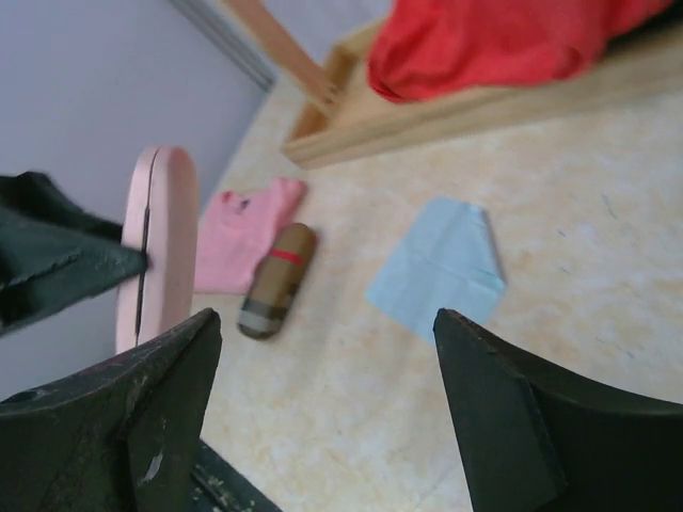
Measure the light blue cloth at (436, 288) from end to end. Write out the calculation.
Physical span ≈ 12.6 cm
Edge pixels: (409, 329), (486, 218)
Span in the image = √((486 - 409)² + (329 - 218)²) = 135 px
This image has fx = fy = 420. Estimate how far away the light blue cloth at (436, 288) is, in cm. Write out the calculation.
Depth = focal length × physical span / span in the image = 420 × 12.6 / 135 = 39.2 cm
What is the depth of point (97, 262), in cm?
23.6
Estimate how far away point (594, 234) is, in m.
0.322
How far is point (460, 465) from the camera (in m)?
0.305
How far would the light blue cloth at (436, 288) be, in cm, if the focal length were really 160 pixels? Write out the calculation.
Depth = focal length × physical span / span in the image = 160 × 12.6 / 135 = 14.9 cm
